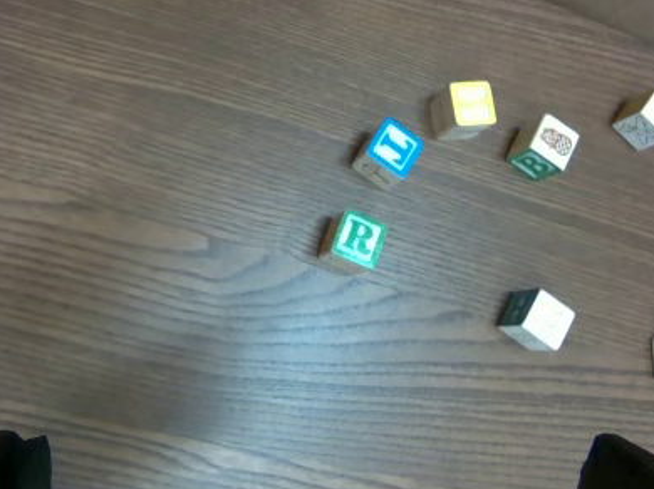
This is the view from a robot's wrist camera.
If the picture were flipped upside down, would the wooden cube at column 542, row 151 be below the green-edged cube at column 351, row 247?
yes
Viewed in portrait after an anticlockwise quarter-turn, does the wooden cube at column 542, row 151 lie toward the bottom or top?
top
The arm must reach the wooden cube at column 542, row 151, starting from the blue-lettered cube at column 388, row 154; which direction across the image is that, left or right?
right
